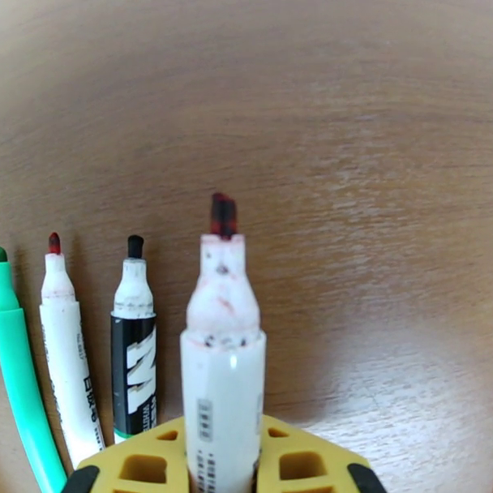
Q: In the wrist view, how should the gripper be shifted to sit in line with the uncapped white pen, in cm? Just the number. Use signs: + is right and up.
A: -0.3, +4.6
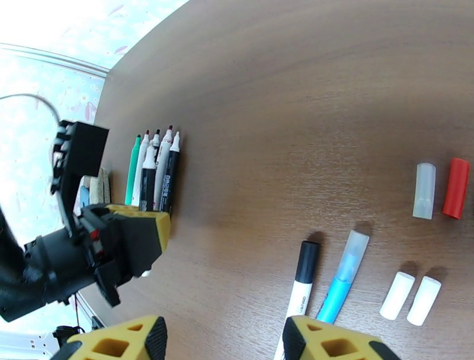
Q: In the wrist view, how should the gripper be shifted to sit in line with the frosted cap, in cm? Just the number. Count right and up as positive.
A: +12.5, +3.2
